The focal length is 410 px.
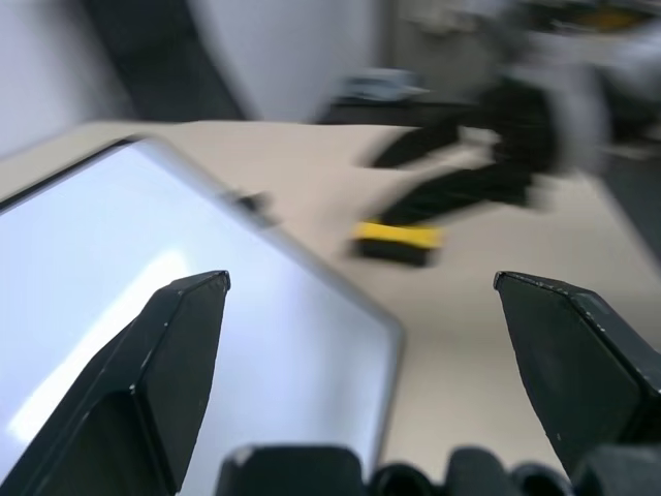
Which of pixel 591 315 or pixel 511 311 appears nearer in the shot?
pixel 591 315

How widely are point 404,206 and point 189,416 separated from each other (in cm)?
19.0

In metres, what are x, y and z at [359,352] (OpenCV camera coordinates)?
(0.018, 0.063, 0.252)

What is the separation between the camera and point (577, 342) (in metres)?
0.071

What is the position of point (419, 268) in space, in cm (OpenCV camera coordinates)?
(7.2, 1.4, 33.0)

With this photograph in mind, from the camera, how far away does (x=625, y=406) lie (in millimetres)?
61

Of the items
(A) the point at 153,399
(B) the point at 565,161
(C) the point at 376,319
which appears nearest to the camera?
(A) the point at 153,399

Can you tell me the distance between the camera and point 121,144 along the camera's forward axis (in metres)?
0.233

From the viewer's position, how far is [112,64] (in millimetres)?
837

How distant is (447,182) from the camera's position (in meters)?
0.225

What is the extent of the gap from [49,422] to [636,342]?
0.291ft

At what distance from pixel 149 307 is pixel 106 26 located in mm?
976

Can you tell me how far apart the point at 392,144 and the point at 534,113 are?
0.096 m

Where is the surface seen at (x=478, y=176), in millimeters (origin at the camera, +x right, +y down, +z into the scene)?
(79, -40, 217)

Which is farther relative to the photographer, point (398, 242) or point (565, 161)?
point (398, 242)

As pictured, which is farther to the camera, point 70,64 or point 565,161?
point 70,64

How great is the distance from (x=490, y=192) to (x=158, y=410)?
198 mm

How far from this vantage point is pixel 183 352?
0.072 meters

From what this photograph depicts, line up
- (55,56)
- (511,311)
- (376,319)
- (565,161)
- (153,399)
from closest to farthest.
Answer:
(153,399)
(511,311)
(565,161)
(376,319)
(55,56)

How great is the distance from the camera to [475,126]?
223 mm

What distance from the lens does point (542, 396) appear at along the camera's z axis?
82mm

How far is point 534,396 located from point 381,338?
0.184 metres

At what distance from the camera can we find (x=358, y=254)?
1.135 ft
